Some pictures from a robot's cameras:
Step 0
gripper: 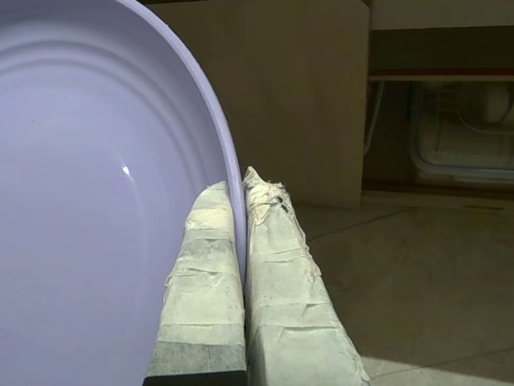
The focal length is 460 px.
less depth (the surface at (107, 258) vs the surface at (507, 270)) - the surface at (107, 258)
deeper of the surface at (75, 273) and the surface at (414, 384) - the surface at (414, 384)
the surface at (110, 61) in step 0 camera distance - 15.4 centimetres
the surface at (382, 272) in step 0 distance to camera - 93.8 centimetres
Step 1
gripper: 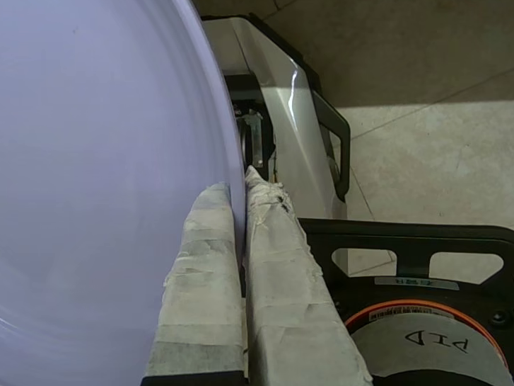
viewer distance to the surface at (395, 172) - 99.9 centimetres
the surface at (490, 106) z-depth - 91.8 centimetres
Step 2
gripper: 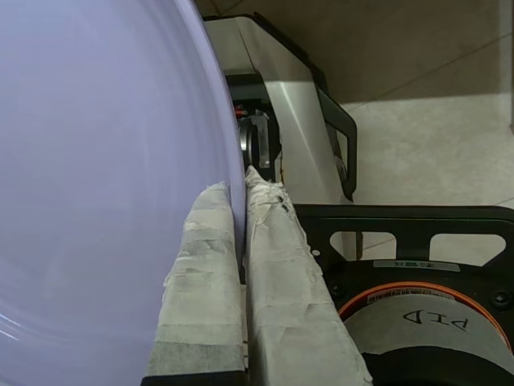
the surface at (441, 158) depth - 96.5 centimetres
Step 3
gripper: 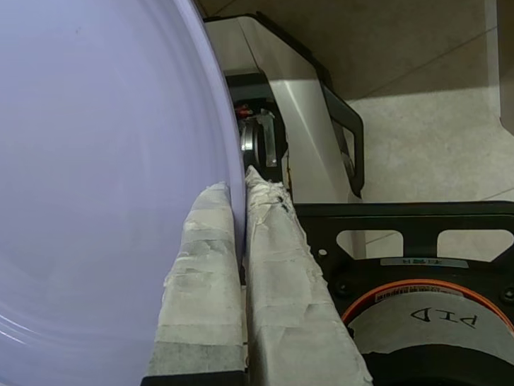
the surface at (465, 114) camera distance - 92.6 centimetres
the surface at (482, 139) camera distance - 93.7 centimetres
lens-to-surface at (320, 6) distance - 91.1 centimetres
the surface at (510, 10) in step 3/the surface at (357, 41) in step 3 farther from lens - the surface at (357, 41) in step 3
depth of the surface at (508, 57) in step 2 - 86.9 centimetres
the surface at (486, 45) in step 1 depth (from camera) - 88.5 centimetres
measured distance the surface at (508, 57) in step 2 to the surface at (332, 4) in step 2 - 32.4 centimetres
